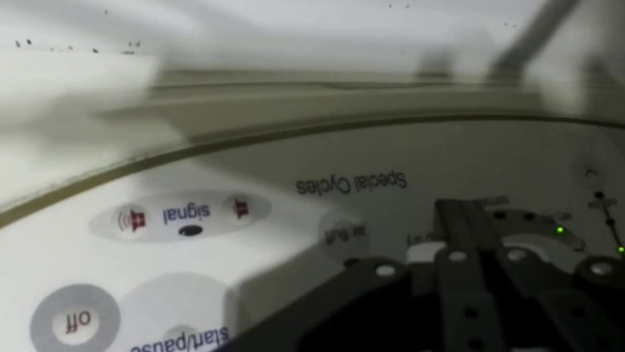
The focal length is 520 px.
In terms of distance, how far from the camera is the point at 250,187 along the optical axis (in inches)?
6.35

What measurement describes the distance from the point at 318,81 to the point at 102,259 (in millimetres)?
97

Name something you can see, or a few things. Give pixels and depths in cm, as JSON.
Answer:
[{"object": "air fluff button", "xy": [341, 231], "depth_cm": 16.6}]

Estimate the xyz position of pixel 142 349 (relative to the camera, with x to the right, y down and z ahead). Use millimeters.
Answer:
(-42, 43, 134)

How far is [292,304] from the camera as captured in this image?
109mm

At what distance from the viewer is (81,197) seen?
0.144 metres

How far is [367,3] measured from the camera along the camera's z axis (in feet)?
0.607

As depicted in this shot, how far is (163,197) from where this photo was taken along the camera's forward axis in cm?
15.1

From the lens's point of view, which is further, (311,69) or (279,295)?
(311,69)

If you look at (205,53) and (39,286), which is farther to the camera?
(205,53)

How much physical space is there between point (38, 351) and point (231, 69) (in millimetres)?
101

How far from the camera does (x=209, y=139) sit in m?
0.164

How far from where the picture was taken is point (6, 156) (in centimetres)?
14.4

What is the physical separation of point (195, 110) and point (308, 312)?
86 millimetres

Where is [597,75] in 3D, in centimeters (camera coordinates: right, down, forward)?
(14.7, -5.2, 25.4)

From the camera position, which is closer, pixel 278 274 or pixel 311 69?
pixel 278 274

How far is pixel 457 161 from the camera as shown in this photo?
195 mm

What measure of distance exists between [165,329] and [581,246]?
159 mm
